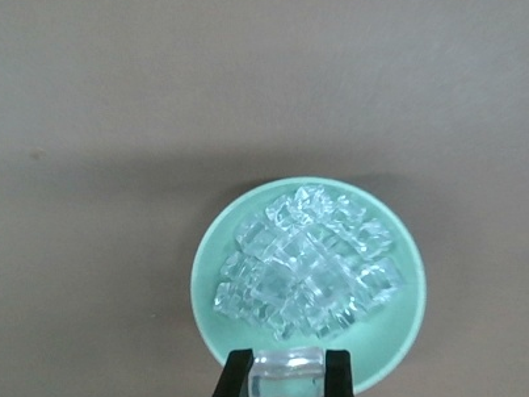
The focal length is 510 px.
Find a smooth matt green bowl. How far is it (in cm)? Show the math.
Location: (381, 338)
Edges: (197, 254), (425, 303)
Size in the image = sqrt((425 - 197)**2 + (303 - 254)**2) = 233 px
Actual size ~ 13.0 cm
Distance from the camera = focal length * actual size / size in the image = 510 * 13.0 / 233 = 28.5 cm
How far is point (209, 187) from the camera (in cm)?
33.5
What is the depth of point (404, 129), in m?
0.326
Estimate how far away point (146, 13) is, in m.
0.320
